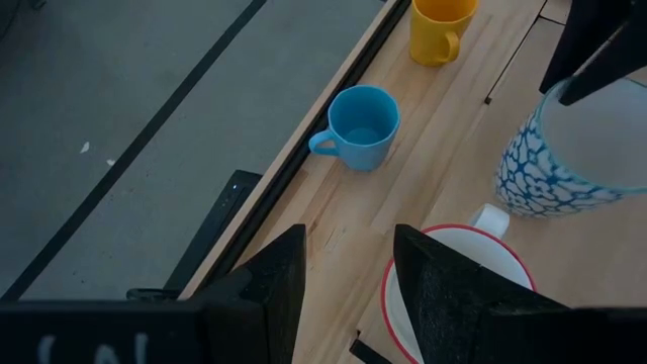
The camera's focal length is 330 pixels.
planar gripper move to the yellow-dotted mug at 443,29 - 146 millimeters to the right, then 103 millimeters up
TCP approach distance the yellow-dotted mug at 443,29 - 385 millimeters
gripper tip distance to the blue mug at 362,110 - 364 millimeters
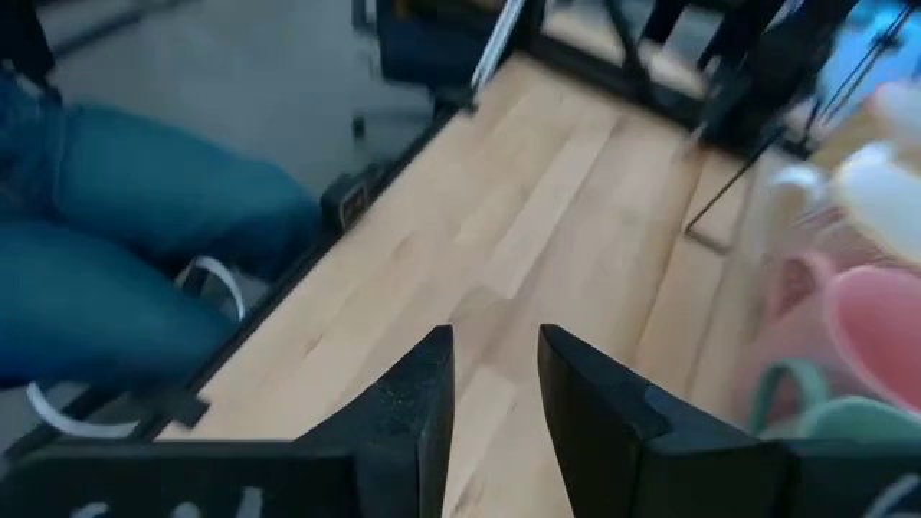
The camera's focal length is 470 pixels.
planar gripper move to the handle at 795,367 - 172 millimeters to the right, then 88 millimeters down
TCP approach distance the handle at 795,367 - 121 millimeters
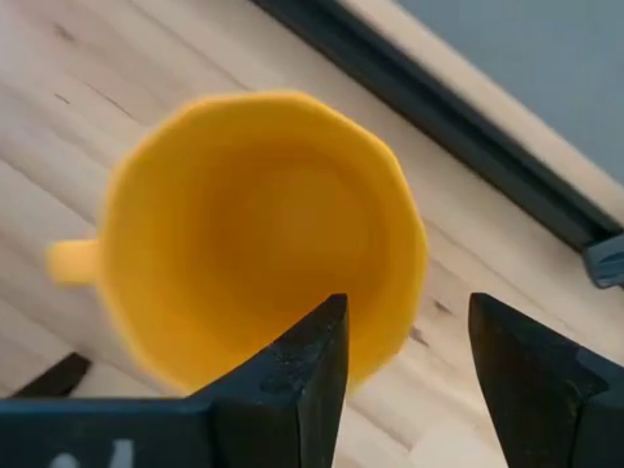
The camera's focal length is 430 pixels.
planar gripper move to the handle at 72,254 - 104 millimeters to the left, then 4 millimeters up
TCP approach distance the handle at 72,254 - 24 millimeters
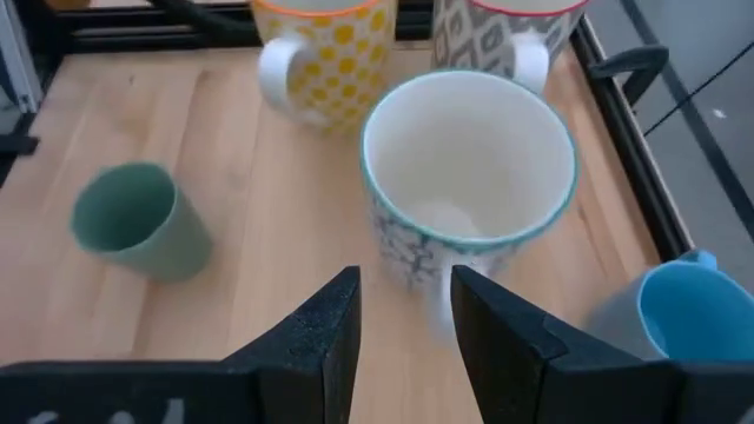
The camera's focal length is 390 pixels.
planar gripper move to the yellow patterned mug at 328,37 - 35 millimeters to the left, then 71 millimeters up
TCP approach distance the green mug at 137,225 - 254 millimeters
